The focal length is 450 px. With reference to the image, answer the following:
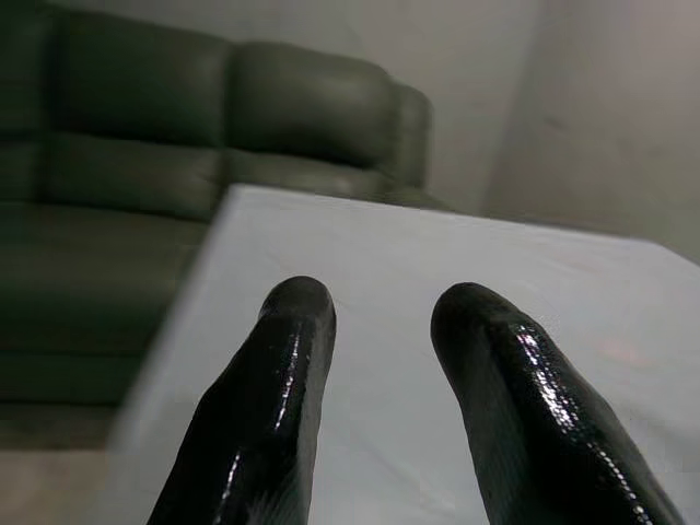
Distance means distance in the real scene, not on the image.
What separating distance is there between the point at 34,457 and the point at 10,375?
0.172m

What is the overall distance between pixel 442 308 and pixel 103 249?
0.992 m

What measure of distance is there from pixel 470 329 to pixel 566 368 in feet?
0.064

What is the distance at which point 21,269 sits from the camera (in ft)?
2.704

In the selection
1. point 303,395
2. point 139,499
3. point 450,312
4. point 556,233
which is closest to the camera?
point 303,395

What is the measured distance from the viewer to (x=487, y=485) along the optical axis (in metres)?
0.072

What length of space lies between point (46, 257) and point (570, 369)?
101.3 cm

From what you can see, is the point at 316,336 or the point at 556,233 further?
the point at 556,233

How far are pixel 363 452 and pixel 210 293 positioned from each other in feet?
0.628

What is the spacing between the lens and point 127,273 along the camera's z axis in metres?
0.861

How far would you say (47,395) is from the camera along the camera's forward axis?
93.7 centimetres

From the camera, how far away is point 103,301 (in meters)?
0.834

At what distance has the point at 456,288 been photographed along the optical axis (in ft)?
0.328

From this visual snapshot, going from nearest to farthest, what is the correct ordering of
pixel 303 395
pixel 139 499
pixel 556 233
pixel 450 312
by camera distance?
pixel 303 395 → pixel 450 312 → pixel 139 499 → pixel 556 233

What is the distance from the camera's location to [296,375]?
2.52 inches

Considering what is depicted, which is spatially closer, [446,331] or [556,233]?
[446,331]

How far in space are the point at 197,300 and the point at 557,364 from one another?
1.051 feet

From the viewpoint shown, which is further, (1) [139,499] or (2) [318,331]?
(1) [139,499]

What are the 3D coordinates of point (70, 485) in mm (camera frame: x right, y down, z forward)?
(-552, 434, 848)

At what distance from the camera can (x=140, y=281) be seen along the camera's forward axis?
2.807 ft

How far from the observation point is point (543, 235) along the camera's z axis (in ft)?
2.649

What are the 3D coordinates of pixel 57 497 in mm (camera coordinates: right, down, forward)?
(-563, 446, 827)

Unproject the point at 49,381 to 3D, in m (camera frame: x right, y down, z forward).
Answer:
(-0.637, 0.252, 0.913)
